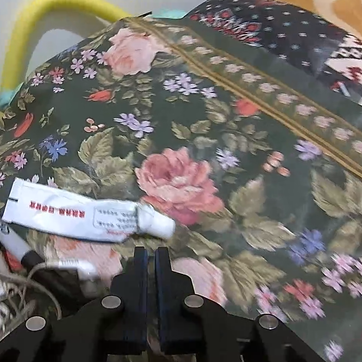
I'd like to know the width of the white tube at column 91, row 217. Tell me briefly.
2.5 cm or so.
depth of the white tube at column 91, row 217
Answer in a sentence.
The white tube at column 91, row 217 sits about 13.7 cm away.
